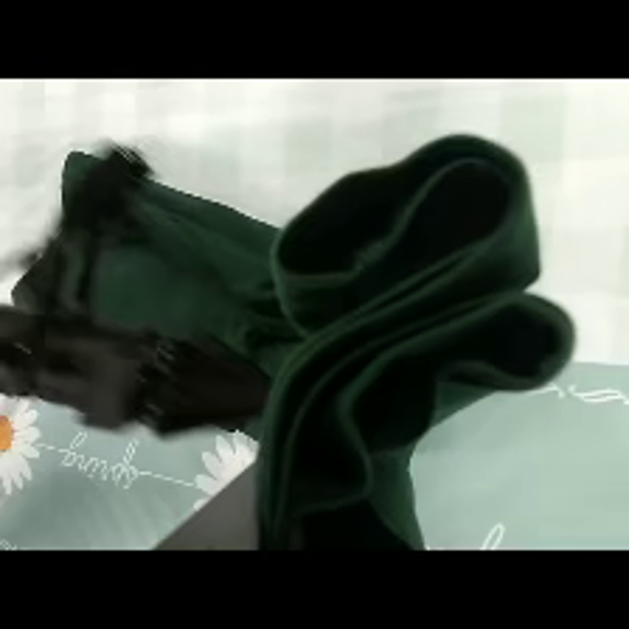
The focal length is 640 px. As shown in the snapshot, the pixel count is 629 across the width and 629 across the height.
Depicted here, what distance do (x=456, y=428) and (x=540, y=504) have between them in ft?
0.219

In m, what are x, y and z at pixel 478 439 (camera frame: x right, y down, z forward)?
(0.132, 0.058, 0.414)

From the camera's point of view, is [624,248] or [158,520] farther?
[158,520]

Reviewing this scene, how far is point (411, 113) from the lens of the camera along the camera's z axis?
0.439 meters

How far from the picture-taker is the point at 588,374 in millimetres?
380

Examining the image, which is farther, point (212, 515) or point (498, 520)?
point (498, 520)

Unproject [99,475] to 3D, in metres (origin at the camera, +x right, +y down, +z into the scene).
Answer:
(-0.160, 0.117, 0.592)

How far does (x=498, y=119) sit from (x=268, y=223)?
0.178 meters

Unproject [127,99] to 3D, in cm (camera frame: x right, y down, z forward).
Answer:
(-12.9, -22.3, 57.4)

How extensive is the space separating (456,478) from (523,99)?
243mm

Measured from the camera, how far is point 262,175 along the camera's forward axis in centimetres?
50.1

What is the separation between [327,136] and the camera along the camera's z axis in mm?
472

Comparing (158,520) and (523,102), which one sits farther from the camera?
(158,520)

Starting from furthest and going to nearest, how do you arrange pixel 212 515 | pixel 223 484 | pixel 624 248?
pixel 223 484 → pixel 624 248 → pixel 212 515

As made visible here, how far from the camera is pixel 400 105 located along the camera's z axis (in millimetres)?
443

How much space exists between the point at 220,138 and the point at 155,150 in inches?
2.70

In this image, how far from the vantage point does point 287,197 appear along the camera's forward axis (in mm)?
489

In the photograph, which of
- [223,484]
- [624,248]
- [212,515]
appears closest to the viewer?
[212,515]

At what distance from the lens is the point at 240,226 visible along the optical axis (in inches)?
19.56

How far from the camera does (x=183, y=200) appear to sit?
0.519m

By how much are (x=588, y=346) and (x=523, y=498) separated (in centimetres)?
10.1

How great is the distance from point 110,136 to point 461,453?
41.1cm

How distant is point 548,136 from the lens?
392 millimetres
